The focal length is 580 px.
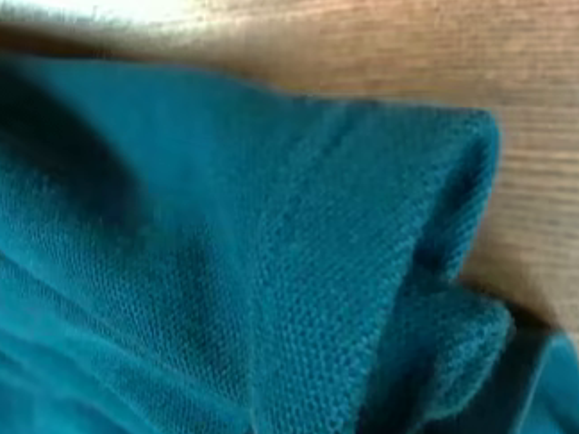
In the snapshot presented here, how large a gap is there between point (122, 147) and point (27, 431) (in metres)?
0.131

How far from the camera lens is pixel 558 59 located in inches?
5.97

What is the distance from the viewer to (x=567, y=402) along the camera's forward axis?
0.178 metres

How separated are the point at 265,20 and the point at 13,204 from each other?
8.7 cm

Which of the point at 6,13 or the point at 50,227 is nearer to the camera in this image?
the point at 50,227

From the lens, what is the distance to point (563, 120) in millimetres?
156

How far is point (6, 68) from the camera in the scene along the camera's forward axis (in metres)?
0.187

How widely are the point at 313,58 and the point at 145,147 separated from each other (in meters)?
0.055

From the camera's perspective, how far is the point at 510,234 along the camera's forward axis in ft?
0.564

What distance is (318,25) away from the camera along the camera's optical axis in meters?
0.167

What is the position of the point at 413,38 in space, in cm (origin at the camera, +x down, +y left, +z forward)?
(-5.0, -3.5, 16.1)

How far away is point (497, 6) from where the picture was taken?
15.2 centimetres

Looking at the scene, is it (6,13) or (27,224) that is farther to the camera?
(6,13)

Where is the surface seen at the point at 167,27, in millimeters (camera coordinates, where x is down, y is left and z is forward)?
(-58, 37, 181)

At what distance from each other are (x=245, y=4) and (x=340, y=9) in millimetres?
28

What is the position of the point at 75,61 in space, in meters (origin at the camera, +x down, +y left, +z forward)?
(-0.048, 0.066, 0.184)

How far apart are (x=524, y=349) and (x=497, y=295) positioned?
0.020 m

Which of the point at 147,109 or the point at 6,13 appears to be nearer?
the point at 147,109

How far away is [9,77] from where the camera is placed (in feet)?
0.608

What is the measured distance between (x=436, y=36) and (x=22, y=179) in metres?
0.120

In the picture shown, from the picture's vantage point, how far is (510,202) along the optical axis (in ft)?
0.553
